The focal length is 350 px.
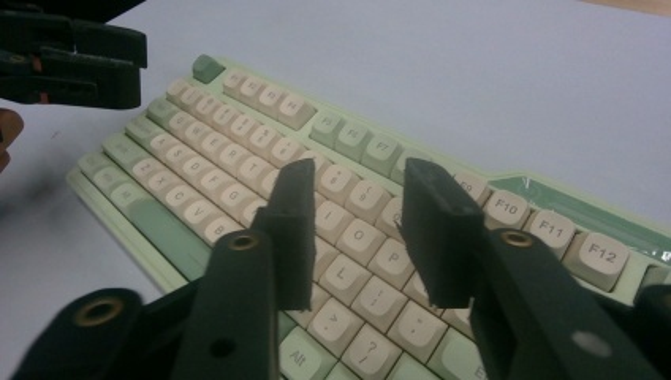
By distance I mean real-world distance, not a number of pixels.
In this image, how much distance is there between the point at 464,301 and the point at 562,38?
0.918ft

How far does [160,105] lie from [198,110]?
35 millimetres

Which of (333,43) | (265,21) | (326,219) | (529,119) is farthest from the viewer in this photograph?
(265,21)

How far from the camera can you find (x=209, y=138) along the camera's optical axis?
0.21 metres

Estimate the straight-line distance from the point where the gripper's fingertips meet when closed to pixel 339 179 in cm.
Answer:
6.5

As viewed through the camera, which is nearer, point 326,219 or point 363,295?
point 363,295

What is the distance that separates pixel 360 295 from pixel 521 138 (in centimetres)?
15.1

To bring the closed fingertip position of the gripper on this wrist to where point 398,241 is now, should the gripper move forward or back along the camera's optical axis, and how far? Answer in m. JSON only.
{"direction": "forward", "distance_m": 0.045}

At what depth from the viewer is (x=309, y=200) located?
0.09 meters

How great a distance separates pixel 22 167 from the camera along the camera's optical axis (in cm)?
27.2

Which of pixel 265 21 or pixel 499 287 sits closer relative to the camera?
pixel 499 287

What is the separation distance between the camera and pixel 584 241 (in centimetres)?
13.4

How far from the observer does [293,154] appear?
0.19 meters

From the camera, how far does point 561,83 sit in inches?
9.46

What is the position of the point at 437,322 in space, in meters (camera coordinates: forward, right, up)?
(0.135, 0.040, -0.052)

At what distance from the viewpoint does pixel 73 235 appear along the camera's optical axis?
0.23m

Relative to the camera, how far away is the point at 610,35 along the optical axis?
0.26 m

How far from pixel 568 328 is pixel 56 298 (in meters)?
0.25

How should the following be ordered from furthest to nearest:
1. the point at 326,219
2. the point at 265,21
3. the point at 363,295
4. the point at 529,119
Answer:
the point at 265,21, the point at 529,119, the point at 326,219, the point at 363,295

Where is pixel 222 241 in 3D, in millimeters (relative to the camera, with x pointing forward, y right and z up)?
(72, -24, -11)

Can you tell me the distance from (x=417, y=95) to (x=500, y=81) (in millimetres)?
61

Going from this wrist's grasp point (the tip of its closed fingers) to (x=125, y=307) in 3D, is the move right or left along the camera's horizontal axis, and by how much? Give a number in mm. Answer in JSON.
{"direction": "left", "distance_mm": 44}

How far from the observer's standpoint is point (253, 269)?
64 millimetres

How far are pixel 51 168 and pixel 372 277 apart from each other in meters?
0.27

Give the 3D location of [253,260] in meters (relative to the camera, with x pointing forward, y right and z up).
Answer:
(0.067, -0.016, -0.014)

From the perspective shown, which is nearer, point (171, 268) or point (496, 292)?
point (496, 292)

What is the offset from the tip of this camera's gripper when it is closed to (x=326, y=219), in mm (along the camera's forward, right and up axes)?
(55, -13, -8)
